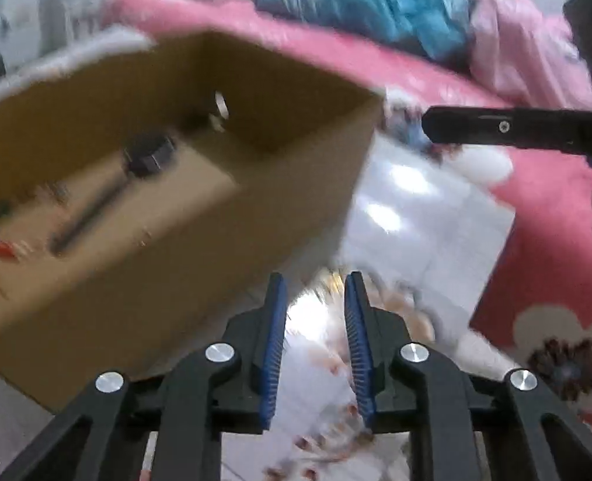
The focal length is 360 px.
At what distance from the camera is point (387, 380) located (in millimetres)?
77

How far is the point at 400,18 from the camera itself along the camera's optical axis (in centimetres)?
61.6

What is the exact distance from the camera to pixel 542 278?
1.149 feet

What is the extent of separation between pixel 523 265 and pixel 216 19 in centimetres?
66.1

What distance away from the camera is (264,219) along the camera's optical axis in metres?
0.21

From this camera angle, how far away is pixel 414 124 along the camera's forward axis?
1.373 feet

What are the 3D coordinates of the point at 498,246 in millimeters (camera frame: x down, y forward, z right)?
(10, 312, 196)

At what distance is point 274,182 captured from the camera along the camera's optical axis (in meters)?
0.19

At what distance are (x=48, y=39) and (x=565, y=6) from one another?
7.456 feet

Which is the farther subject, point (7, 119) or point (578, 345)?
point (578, 345)

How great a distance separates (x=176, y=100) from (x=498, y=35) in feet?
1.95

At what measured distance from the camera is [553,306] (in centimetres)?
35.1

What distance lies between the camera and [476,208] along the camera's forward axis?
1.100 ft

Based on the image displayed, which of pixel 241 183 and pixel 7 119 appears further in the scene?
pixel 7 119

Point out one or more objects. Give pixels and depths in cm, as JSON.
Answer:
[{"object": "open box", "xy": [170, 251], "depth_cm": 15.3}]

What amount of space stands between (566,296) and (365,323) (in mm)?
388

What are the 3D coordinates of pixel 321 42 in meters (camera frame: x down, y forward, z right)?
(-0.361, 0.588, 0.045)

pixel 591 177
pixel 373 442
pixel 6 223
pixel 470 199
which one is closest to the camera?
pixel 373 442
